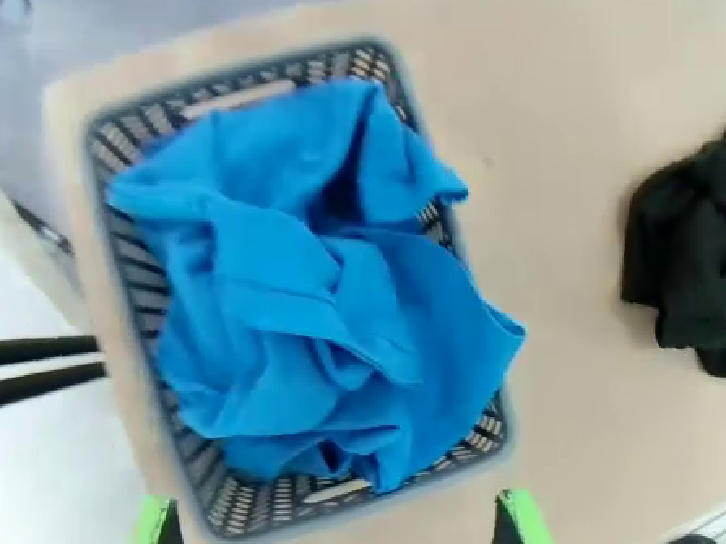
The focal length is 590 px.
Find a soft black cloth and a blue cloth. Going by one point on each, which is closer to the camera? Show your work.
Soft black cloth: at (718, 221), depth ~ 45.2 cm
Blue cloth: at (311, 356), depth ~ 32.8 cm
Comparison: 32.8 < 45.2
Closer: blue cloth
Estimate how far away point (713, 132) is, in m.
0.54
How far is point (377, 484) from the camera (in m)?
0.38
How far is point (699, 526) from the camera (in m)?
0.71
